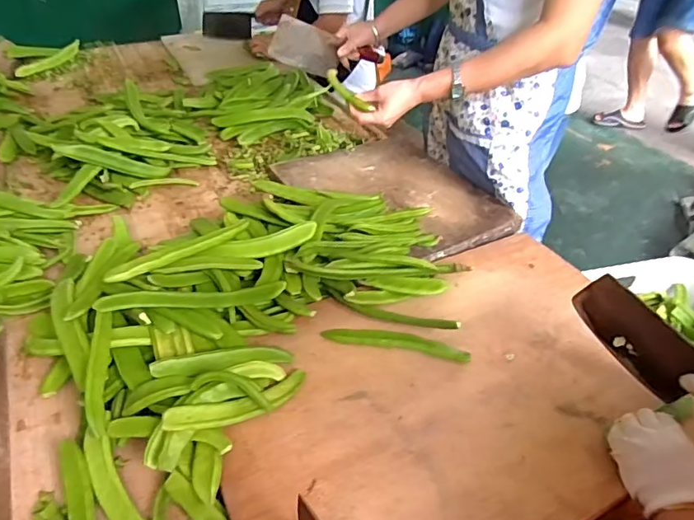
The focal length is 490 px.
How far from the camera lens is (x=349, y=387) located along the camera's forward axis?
641mm

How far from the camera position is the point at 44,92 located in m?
1.45

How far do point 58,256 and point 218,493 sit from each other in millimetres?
559

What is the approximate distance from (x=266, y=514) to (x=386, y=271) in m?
0.39

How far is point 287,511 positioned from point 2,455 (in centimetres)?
35.1

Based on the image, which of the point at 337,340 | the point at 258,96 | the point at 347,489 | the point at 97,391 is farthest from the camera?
the point at 258,96

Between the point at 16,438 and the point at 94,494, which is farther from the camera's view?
the point at 16,438

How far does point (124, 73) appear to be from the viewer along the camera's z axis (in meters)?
1.60

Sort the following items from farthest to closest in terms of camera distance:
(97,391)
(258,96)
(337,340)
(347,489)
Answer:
(258,96) > (337,340) > (97,391) > (347,489)

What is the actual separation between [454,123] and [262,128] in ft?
1.76

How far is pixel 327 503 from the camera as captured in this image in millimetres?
519

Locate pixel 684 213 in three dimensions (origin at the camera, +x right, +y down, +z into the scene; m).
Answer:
(1.502, -0.205, 2.259)

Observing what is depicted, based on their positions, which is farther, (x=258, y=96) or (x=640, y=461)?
(x=258, y=96)

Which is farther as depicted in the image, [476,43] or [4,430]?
[476,43]

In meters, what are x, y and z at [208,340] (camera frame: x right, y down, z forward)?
(-0.190, 0.112, 0.665)

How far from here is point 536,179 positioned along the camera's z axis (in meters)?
0.97

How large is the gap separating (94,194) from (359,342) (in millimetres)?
667

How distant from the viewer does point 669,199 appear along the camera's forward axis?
7.683ft

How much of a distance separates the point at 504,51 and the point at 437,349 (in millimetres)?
461

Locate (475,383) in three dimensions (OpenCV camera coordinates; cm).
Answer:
(17.0, 16.5, 65.3)

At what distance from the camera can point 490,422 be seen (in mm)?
612

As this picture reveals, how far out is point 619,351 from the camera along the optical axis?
63.4cm

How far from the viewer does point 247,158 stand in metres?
1.17
